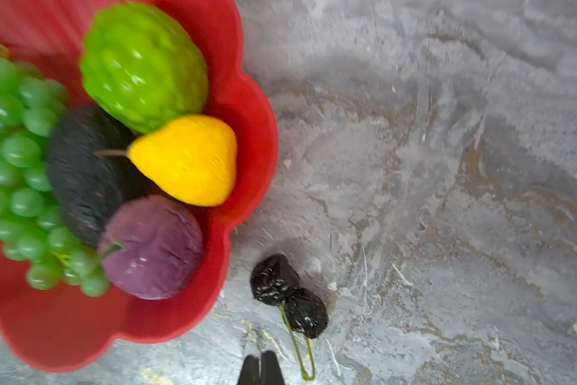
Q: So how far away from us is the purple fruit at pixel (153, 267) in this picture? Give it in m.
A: 0.151 m
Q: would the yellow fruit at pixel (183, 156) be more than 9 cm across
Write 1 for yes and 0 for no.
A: 0
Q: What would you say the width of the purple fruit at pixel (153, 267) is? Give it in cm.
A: 5.5 cm
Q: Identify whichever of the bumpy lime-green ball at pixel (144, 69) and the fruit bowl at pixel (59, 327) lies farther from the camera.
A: The fruit bowl
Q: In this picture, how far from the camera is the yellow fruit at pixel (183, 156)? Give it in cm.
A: 15.2 cm
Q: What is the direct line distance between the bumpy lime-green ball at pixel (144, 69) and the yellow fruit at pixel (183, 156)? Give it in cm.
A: 4.6 cm
